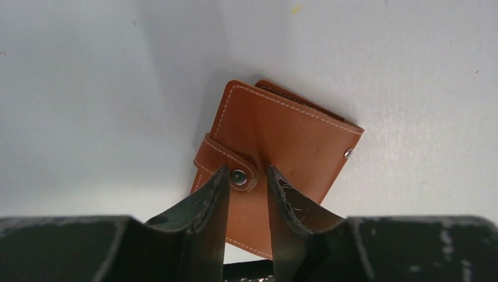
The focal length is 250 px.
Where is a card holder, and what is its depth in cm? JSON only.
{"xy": [273, 129], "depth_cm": 14.1}
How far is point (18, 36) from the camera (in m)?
0.145
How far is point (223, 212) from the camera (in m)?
0.113
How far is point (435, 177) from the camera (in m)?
0.164
